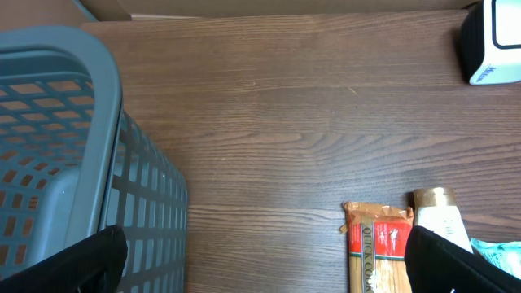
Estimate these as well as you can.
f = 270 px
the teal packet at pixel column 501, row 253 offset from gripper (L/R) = 12in to the right.
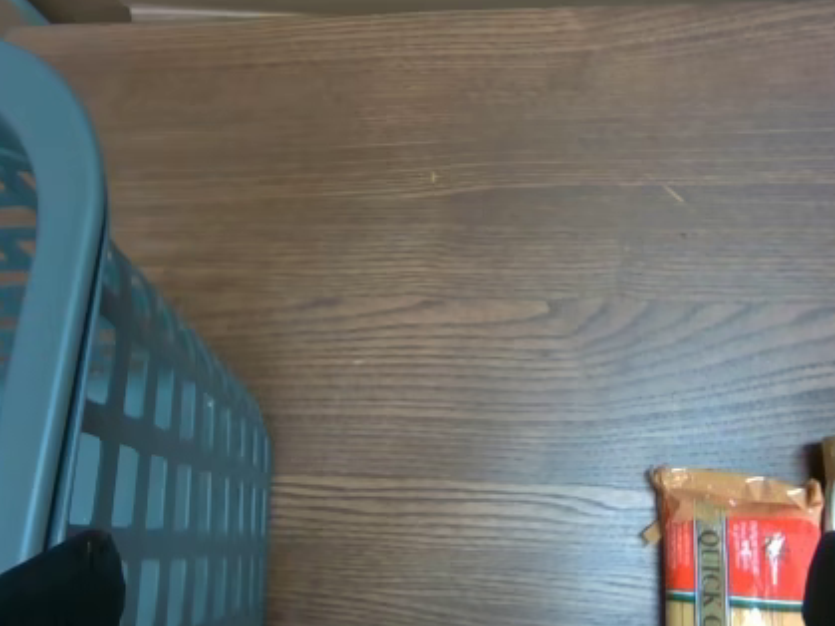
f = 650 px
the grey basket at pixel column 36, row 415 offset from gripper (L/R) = 4in to the left.
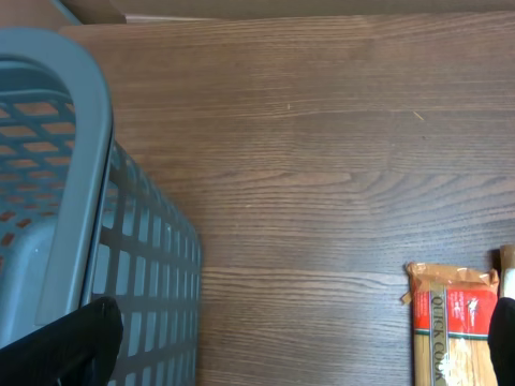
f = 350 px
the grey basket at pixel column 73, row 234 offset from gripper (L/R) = 4in to the left.
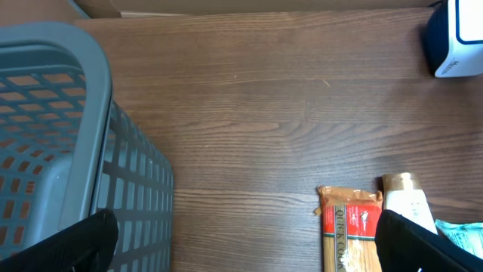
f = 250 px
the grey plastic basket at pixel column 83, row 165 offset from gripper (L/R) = 4in to the left.
